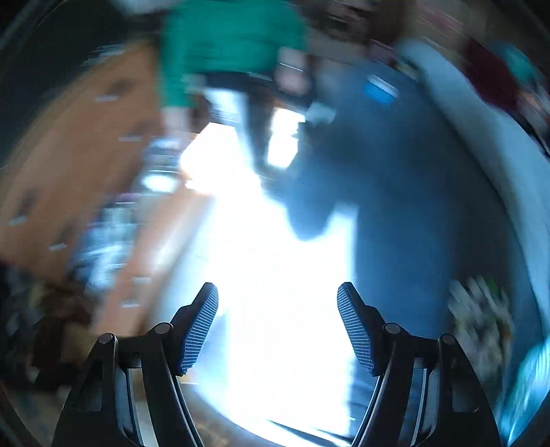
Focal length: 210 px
Question: Please compute the straight-line distance between the point at <366, 146> and the point at <368, 385>. (in centimeters)
Answer: 48 centimeters

Question: camera to the point at <366, 146> distance pls
(in centimeters)
Answer: 42 centimeters

Question: Where along the depth axis is the point at <425, 280>, counting from the camera, in centimeters?
Answer: 30 centimeters

Question: Compute the depth of the point at <368, 385> in camera coordinates. (in centimeters)
Answer: 24 centimeters

Question: How far away from the viewer does the point at <425, 283> sit, in centimeters?
Answer: 29 centimeters

